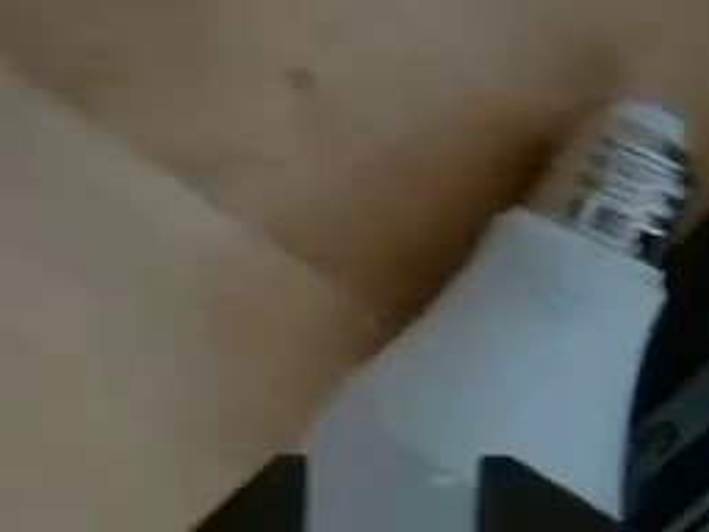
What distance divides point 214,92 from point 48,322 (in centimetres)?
4.6

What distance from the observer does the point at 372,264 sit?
0.163m

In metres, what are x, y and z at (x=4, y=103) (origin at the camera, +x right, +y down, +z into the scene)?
(-0.048, -0.022, 0.123)

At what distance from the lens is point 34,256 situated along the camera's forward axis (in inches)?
5.40

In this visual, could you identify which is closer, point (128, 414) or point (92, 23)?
point (92, 23)

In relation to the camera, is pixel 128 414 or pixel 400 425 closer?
pixel 400 425

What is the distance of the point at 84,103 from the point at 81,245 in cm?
2.3

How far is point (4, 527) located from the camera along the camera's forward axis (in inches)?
6.46

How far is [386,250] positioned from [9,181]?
66 millimetres

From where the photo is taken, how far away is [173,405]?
0.164m

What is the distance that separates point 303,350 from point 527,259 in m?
0.048

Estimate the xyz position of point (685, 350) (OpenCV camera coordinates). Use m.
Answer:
(0.065, 0.017, 0.181)

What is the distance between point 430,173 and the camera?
0.515 ft

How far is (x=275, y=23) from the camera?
132mm

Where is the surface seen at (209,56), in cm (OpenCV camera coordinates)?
(-2.1, -3.0, 13.1)

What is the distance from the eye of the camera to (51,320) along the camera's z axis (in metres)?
0.144

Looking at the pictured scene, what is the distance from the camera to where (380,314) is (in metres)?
0.171

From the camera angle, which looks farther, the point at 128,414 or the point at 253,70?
the point at 128,414

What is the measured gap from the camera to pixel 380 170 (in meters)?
0.153

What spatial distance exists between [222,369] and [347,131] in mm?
49

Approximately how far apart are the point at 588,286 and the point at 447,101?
1.49 inches
